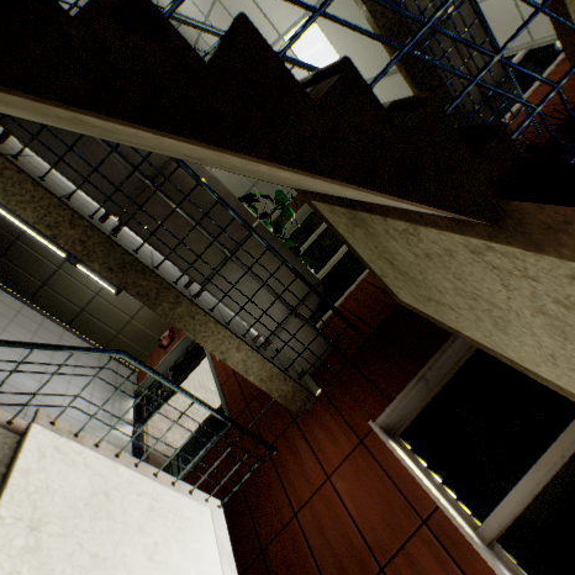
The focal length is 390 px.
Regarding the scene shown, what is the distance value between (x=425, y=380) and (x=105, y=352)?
3157 mm

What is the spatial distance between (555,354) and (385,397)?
6.53 ft

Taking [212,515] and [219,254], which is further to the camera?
[212,515]

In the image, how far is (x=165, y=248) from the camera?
408 centimetres

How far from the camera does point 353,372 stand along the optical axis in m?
4.75

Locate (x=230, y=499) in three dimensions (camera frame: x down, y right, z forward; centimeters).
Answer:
(257, -70, 485)

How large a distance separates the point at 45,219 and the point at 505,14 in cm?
791

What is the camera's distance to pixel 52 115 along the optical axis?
1.66 m

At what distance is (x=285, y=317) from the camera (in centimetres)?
468

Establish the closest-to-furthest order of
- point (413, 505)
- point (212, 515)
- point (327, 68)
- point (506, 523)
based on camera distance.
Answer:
point (327, 68) → point (506, 523) → point (413, 505) → point (212, 515)

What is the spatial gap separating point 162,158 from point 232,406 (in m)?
3.85

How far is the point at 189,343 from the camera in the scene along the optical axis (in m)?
9.51

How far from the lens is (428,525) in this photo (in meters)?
3.11

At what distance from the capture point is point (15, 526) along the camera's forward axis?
2774 mm

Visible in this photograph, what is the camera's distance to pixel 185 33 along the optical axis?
8.24m

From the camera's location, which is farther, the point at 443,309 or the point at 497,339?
the point at 443,309

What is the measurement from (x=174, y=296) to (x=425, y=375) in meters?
2.63

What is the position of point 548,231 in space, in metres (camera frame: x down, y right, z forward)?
(-0.21, 0.98, 1.47)

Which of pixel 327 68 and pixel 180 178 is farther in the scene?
pixel 180 178

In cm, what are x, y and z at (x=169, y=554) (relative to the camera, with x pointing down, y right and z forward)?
(241, -107, 361)

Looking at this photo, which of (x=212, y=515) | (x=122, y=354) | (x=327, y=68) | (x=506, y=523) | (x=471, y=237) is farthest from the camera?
(x=212, y=515)

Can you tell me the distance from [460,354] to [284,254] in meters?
2.16

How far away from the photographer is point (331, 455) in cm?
419
